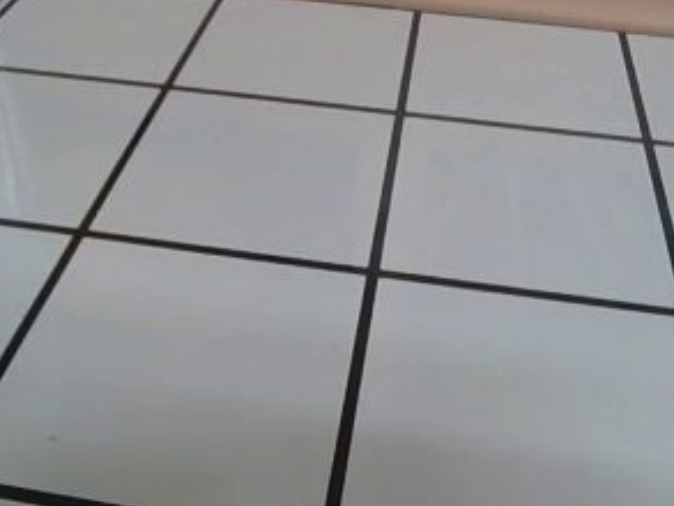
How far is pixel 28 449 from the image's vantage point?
0.239 m

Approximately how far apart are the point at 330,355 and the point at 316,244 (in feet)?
0.166

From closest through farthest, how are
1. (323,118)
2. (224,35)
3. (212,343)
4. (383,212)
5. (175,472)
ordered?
(175,472)
(212,343)
(383,212)
(323,118)
(224,35)

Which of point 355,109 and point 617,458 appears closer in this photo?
point 617,458

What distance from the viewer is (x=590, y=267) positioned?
0.306 metres

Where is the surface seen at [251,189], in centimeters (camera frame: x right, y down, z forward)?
(-3.1, -2.3, 33.1)

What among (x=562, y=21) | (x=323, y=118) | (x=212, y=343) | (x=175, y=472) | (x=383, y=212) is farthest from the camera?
(x=562, y=21)

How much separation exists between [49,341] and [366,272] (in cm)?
10.1

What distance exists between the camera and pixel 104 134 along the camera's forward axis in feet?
1.167

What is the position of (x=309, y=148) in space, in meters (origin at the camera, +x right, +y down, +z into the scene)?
(-0.011, -0.041, 0.354)

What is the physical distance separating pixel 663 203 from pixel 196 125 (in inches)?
7.14

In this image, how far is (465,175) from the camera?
343 mm

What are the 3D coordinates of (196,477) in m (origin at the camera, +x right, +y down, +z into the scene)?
(-0.036, 0.057, 0.236)

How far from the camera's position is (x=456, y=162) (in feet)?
1.148

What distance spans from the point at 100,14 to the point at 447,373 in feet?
0.894

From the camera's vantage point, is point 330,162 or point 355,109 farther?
point 355,109

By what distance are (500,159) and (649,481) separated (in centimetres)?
14.7

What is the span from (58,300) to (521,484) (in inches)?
5.81

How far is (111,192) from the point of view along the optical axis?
327 millimetres

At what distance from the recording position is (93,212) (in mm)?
317

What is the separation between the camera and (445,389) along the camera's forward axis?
0.262 meters

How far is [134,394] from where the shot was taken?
0.837 feet
